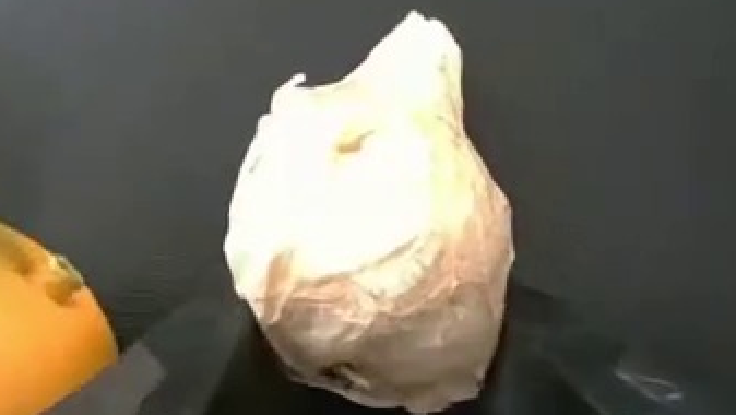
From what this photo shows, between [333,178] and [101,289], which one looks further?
[101,289]

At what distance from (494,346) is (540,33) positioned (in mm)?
69

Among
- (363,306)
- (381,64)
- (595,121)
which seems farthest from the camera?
(595,121)

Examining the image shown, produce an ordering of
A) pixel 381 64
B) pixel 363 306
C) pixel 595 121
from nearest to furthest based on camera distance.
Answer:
pixel 363 306 → pixel 381 64 → pixel 595 121

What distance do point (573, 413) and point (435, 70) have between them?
0.05m

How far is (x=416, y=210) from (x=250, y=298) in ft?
0.07

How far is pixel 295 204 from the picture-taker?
8.9cm

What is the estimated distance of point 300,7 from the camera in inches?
5.33

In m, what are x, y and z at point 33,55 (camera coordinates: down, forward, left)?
(-0.030, 0.134, 0.067)

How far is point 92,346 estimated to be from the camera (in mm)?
92

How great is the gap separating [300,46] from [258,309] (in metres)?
0.06

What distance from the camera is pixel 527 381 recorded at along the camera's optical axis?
0.249ft

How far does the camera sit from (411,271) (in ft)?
0.27

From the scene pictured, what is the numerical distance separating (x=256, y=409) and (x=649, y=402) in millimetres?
44

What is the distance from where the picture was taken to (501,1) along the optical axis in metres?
0.14

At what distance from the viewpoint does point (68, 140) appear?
0.13 metres

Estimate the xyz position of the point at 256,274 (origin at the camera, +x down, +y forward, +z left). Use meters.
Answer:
(0.008, 0.086, 0.014)

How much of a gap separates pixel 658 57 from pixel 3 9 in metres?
0.13

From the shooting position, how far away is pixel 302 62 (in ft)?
0.43

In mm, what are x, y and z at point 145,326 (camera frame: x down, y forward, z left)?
(21, 121, 39)

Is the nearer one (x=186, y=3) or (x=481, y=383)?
(x=481, y=383)

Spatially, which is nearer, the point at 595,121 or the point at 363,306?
the point at 363,306

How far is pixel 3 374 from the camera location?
0.08 m
